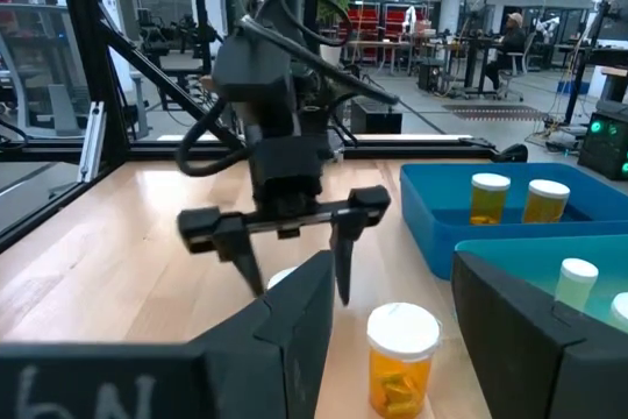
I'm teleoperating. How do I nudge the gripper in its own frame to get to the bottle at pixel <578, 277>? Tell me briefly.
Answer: Go 16.5 cm right, 9.8 cm down and 16.1 cm forward.
